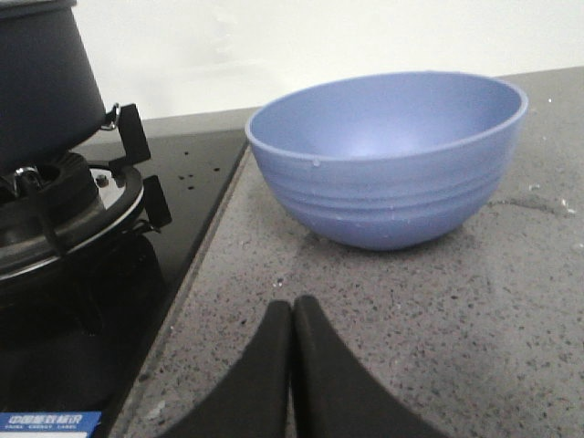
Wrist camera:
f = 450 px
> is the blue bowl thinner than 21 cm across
yes
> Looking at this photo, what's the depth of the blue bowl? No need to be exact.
19 cm
